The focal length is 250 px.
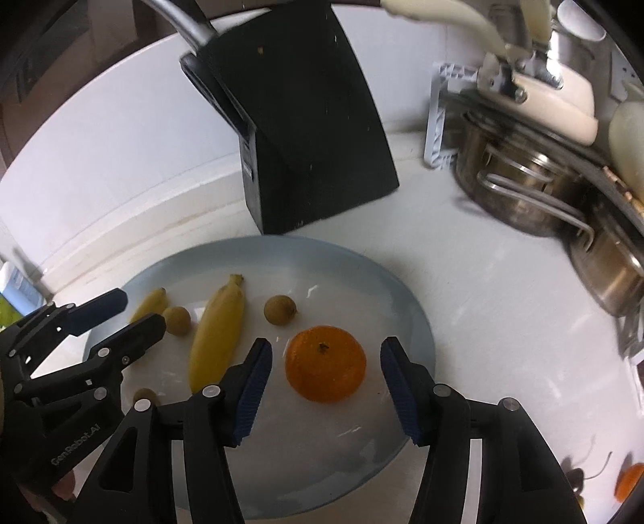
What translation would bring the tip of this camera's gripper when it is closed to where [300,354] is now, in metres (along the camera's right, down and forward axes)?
(-0.015, 0.007, 0.004)

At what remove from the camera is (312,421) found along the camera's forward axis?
0.139 metres

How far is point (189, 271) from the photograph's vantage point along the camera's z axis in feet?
0.718

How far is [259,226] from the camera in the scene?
0.841ft

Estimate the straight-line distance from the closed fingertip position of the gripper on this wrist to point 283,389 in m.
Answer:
0.055

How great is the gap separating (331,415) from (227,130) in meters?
0.312

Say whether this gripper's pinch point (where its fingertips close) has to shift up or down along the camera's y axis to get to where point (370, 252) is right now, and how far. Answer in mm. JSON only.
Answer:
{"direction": "up", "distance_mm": 60}

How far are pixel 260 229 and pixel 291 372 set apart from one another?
164mm

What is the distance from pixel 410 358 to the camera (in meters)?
0.145

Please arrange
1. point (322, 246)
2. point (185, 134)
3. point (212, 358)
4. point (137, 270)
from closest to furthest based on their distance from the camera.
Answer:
point (212, 358) → point (322, 246) → point (185, 134) → point (137, 270)

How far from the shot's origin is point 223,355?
155 millimetres

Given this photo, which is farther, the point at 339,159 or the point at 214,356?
the point at 339,159

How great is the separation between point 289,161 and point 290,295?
11.5 cm

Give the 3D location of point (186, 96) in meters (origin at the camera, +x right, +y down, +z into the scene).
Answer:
(-0.158, -0.205, 0.193)

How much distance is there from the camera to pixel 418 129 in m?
0.330

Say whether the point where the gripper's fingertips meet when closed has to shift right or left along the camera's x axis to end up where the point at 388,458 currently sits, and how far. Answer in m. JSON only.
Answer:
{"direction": "right", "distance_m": 0.032}

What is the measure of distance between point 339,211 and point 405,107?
0.696ft

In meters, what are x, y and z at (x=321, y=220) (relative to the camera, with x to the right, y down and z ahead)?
(-0.005, -0.062, 0.269)

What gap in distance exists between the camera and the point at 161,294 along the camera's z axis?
0.640ft

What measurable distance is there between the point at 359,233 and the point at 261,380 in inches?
7.44

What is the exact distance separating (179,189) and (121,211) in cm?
9.9

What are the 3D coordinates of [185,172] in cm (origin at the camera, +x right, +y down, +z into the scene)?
(-18.2, -13.5, 26.4)

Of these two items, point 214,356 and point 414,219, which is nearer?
point 214,356

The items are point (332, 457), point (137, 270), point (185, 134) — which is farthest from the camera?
point (137, 270)

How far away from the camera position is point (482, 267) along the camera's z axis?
8.22 inches

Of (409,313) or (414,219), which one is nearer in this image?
(409,313)

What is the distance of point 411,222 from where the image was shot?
10.08 inches
